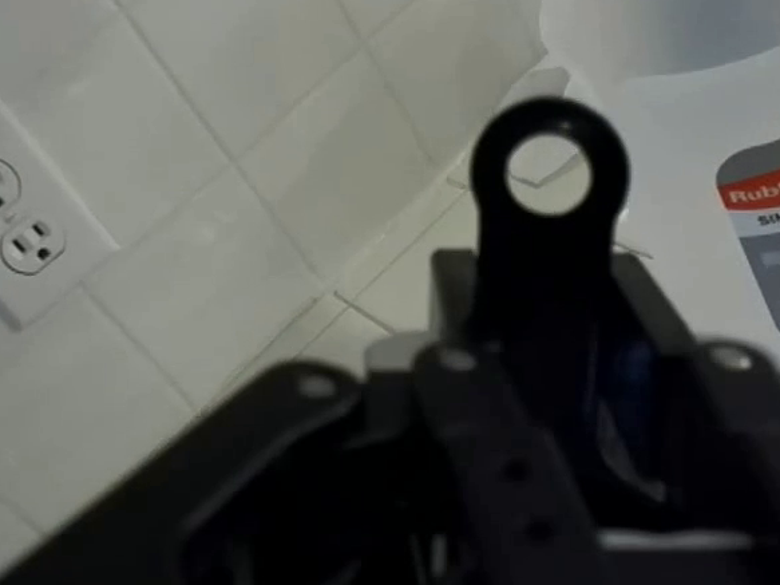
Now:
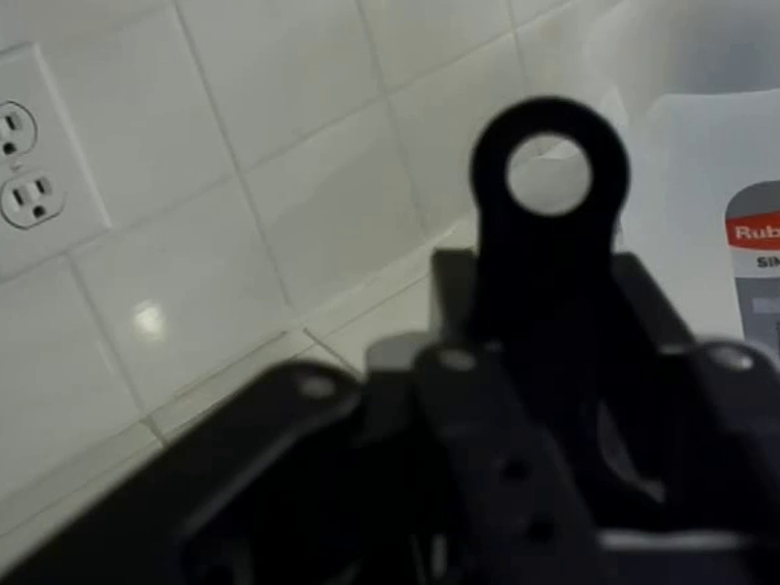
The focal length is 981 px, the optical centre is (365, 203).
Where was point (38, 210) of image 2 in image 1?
[42, 253]
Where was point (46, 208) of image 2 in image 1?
[49, 248]
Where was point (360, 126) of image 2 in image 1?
[344, 81]
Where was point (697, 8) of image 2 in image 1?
out of view
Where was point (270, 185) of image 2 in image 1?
[267, 163]
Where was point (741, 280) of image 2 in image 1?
[746, 239]
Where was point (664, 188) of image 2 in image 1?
[649, 163]
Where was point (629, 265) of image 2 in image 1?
on the gripper
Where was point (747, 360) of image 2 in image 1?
on the gripper
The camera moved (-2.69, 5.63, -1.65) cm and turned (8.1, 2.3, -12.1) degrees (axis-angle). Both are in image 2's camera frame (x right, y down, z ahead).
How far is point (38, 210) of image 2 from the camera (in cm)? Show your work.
Match in image 1: (42, 253)
Lens distortion: small
Without the rotation = (42, 253) rotated by (-8.1, -2.3, 12.1) degrees = (-25, 319)
Parallax in y = 319 − 210 = 109 px
Pixels from centre = 319 − 203 = 116 px
Depth = (focal length × move down − pixels from centre × move ahead) ÷ parallax = (981 × 5.63 − 116 × (-1.65)) ÷ 109 = (5523.03 − (-191.4)) ÷ 109 = 5714.43 ÷ 109 = 52.4 cm
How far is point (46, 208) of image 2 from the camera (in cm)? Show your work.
Match in image 1: (49, 248)
Lens distortion: small
Without the rotation = (49, 248) rotated by (-8.1, -2.3, 12.1) degrees = (-16, 316)
Parallax in y = 316 − 208 = 108 px
Pixels from centre = 316 − 203 = 113 px
Depth = (focal length × move down − pixels from centre × move ahead) ÷ parallax = (981 × 5.63 − 113 × (-1.65)) ÷ 108 = (5523.03 − (-186.45)) ÷ 108 = 5709.48 ÷ 108 = 52.9 cm
